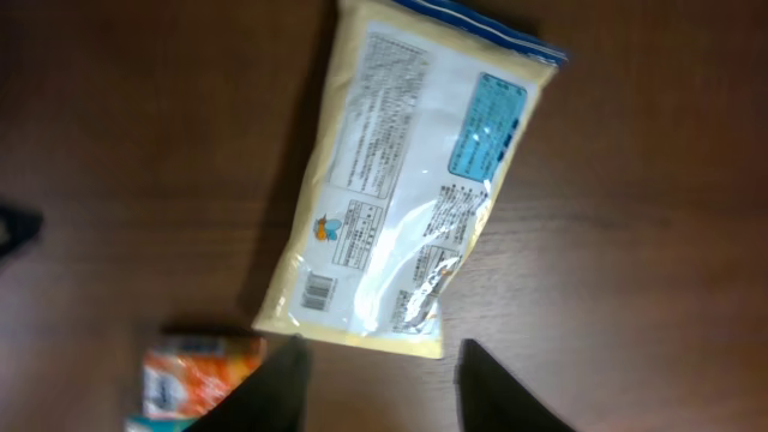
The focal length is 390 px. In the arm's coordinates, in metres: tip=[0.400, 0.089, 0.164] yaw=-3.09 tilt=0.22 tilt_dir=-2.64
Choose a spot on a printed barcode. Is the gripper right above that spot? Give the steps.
Printed barcode: at (318, 288)
Where the gripper would land: (334, 195)
Error right in the picture ≈ -0.012 m
Error up in the picture ≈ -0.059 m
Picture right, in the arm's axes = (cos(yaw), sin(yaw)) = (cos(-3.09), sin(-3.09)) = (-0.999, -0.052)
Picture up, in the arm's axes = (-sin(yaw), cos(yaw)) = (0.052, -0.999)
Move = error right · picture right + error up · picture up = -0.012 · (-0.999, -0.052) + (-0.059) · (0.052, -0.999) = (0.009, 0.060) m
New position = tip + move = (0.400, 0.089) + (0.009, 0.060) = (0.409, 0.149) m
Distance to move = √(0.009² + 0.060²) = 0.061 m
Lined up (within 0.02 m)? 0.061 ≥ 0.02, so no
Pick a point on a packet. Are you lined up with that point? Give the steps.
Packet: at (438, 76)
Where the gripper would land: (334, 195)
Error right in the picture ≈ 0.060 m
Error up in the picture ≈ 0.067 m
Picture right, in the arm's axes = (cos(yaw), sin(yaw)) = (cos(-3.09), sin(-3.09)) = (-0.999, -0.052)
Picture up, in the arm's axes = (-sin(yaw), cos(yaw)) = (0.052, -0.999)
Move = error right · picture right + error up · picture up = 0.060 · (-0.999, -0.052) + 0.067 · (0.052, -0.999) = (-0.056, -0.070) m
New position = tip + move = (0.400, 0.089) + (-0.056, -0.070) = (0.344, 0.019) m
Distance to move = √((-0.056)² + (-0.070)²) = 0.090 m
Lined up (within 0.02 m)? 0.090 ≥ 0.02, so no
